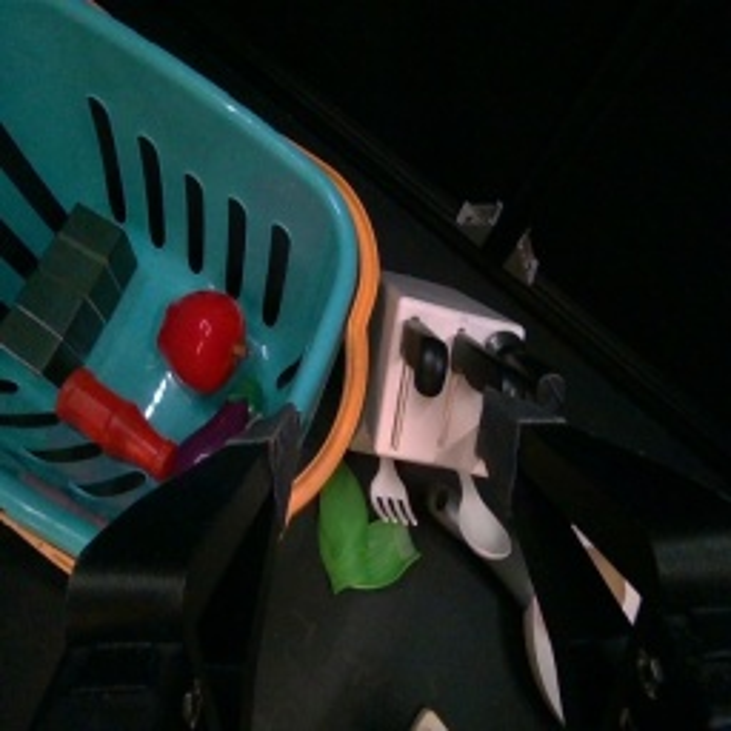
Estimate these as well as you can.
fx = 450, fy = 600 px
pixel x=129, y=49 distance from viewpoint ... 9.9in
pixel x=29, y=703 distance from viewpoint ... 11.4in
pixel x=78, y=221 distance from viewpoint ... 12.6in
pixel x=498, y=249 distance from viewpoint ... 16.3in
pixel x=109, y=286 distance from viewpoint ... 13.1in
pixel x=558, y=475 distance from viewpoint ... 3.9in
